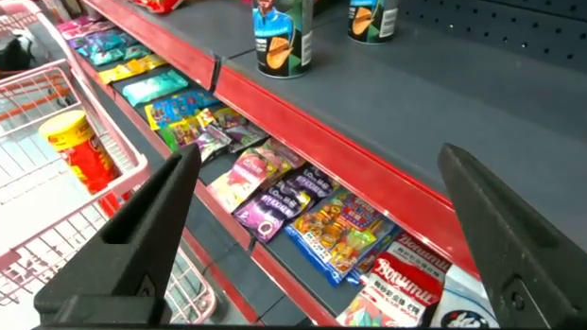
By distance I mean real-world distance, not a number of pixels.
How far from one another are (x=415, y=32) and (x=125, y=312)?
499 millimetres

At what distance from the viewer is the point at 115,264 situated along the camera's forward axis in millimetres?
73

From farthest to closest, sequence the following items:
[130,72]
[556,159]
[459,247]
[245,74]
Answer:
[130,72], [245,74], [556,159], [459,247]

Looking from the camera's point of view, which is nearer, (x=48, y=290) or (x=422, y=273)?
(x=48, y=290)

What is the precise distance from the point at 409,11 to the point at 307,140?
322 millimetres

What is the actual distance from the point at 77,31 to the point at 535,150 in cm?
190.7

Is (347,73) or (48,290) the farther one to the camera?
(347,73)

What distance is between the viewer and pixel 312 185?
0.757 meters

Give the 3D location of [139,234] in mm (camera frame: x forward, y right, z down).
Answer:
(81, -40, 18)

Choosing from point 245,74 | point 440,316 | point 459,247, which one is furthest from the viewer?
point 440,316

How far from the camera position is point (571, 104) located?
317 millimetres

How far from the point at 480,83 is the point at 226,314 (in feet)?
3.204

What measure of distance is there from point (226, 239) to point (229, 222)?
1.417 feet

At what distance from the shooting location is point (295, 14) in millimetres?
295

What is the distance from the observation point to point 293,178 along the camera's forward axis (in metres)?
0.789

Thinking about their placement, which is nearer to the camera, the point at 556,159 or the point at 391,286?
the point at 556,159

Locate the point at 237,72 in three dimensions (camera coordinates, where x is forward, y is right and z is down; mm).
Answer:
(358, -63, -106)

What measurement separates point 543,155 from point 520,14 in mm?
226

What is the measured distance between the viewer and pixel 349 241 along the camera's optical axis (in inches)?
24.44

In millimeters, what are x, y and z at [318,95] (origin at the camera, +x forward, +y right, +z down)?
(320, 26, -72)

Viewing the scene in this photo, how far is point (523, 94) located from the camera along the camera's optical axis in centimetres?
33.2

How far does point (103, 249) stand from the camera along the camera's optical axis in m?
0.077

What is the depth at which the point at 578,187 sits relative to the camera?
0.233 meters
